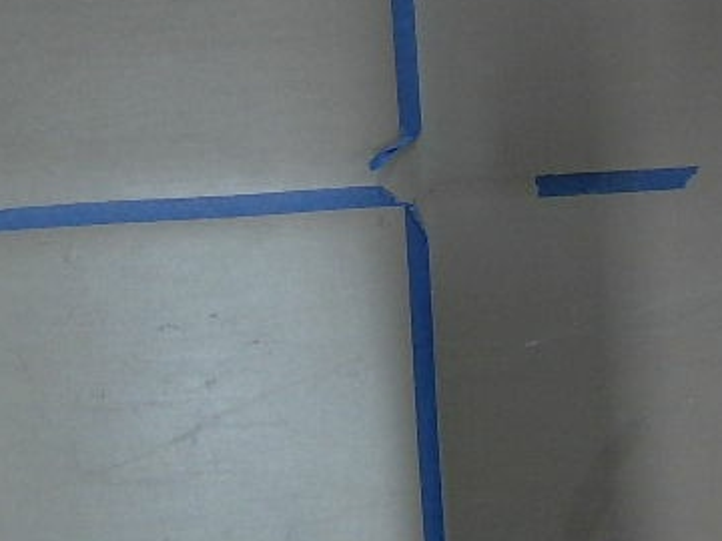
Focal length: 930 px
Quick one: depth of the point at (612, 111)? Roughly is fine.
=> approx. 16 inches
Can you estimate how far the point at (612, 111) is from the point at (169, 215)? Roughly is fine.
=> approx. 8 inches
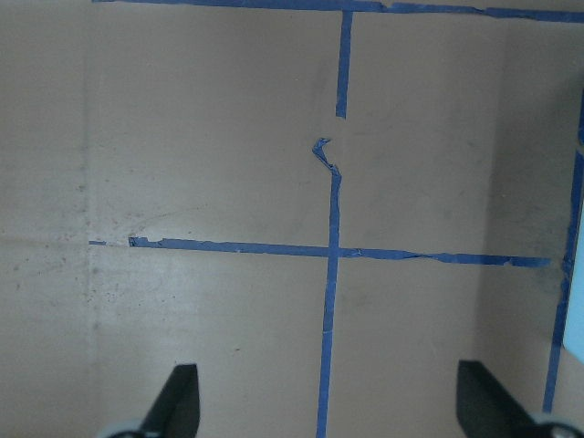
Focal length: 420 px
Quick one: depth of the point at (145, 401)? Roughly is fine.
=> approx. 18 inches
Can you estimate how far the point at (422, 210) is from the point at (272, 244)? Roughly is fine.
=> approx. 6 inches
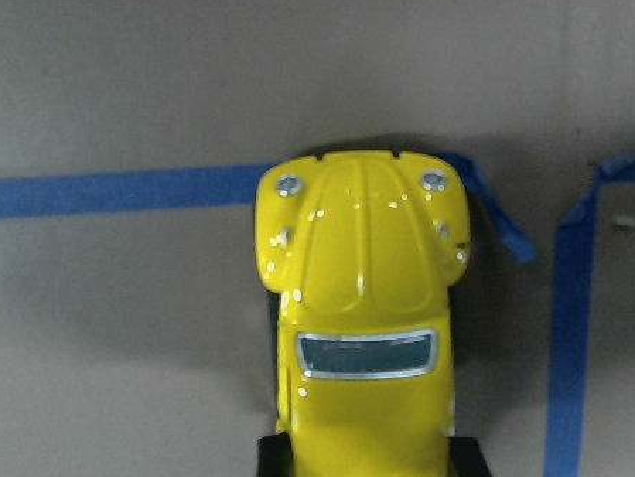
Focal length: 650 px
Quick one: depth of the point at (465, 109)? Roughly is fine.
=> approx. 6 inches
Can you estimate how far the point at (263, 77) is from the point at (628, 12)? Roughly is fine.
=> approx. 3 inches
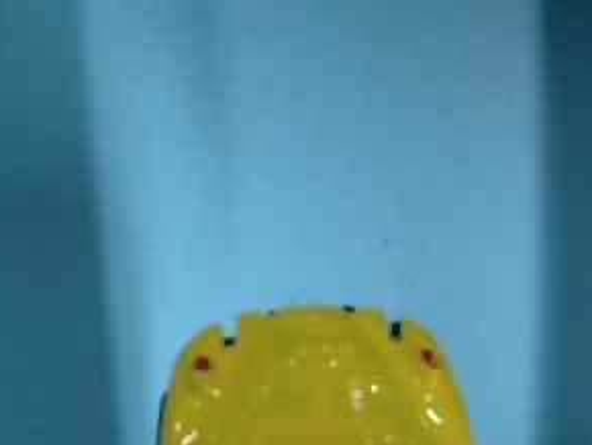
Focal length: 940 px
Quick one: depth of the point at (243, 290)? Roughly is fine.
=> approx. 9 inches
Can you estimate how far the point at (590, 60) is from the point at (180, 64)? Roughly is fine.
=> approx. 4 inches
